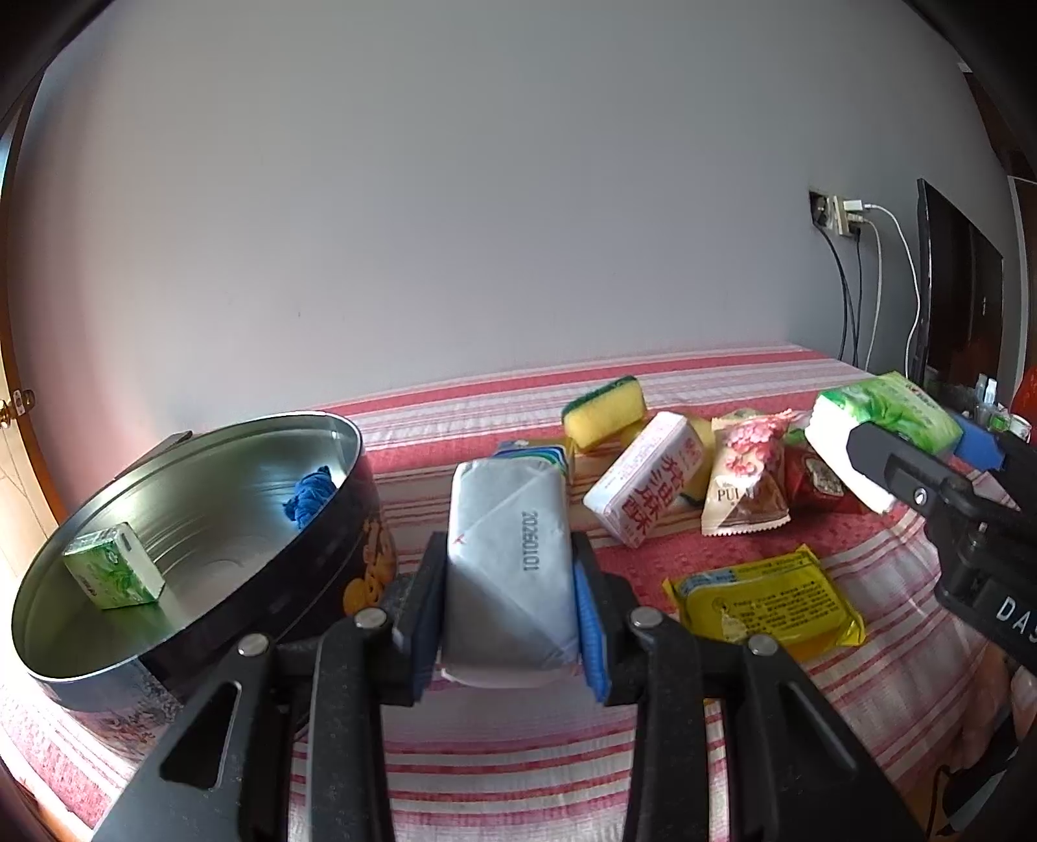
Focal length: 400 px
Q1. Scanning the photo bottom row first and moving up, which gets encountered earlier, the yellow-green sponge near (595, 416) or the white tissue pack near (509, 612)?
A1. the white tissue pack

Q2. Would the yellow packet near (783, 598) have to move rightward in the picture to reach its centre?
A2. no

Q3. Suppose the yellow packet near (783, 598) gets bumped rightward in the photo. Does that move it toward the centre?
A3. no

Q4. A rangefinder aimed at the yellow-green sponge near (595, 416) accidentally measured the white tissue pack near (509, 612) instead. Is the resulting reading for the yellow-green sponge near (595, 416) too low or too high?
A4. too low

